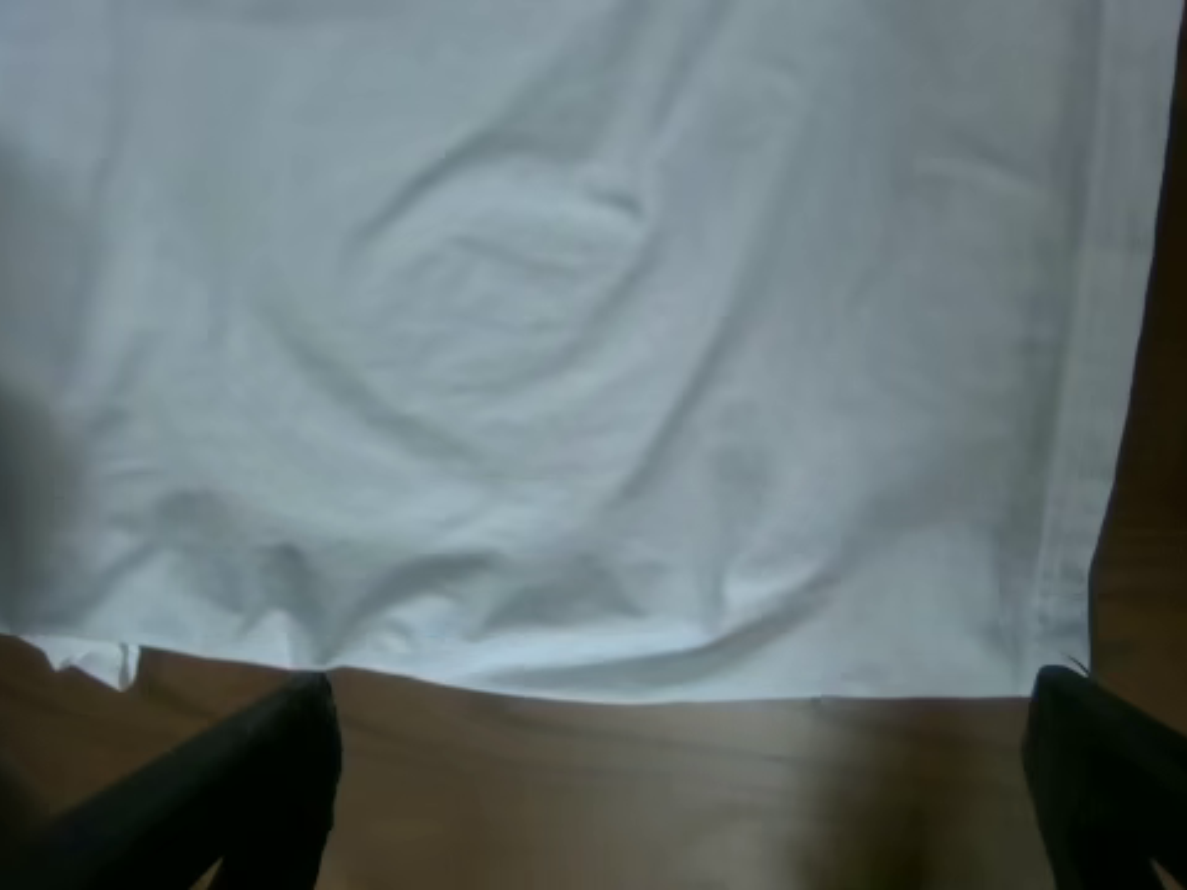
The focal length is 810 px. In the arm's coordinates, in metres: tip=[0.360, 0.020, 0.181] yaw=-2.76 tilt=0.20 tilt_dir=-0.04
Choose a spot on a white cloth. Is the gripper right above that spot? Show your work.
White cloth: pixel (510, 344)
Going straight down, the gripper lands at: (781, 355)
Offset right in the image ≈ -0.098 m
Offset up in the image ≈ -0.002 m
Image right, in the arm's axes = (cos(yaw), sin(yaw)) = (cos(-2.76), sin(-2.76)) = (-0.928, -0.372)
Image up, in the arm's axes = (-sin(yaw), cos(yaw)) = (0.372, -0.928)
Move = offset right · image right + offset up · image up = -0.098 · (-0.928, -0.372) + (-0.002) · (0.372, -0.928) = (0.090, 0.038) m
Goal = tip + move = (0.360, 0.020) + (0.090, 0.038) = (0.450, 0.058) m
Distance to move = √(0.090² + 0.038²) = 0.098 m
Lined up (within 0.02 m)? 0.098 ≥ 0.02, so no
